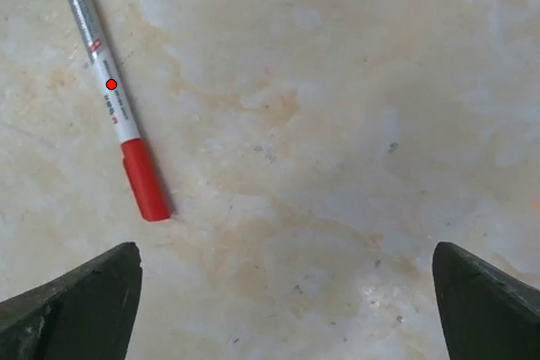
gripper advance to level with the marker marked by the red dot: 11 cm
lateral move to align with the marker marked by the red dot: Left 9 cm
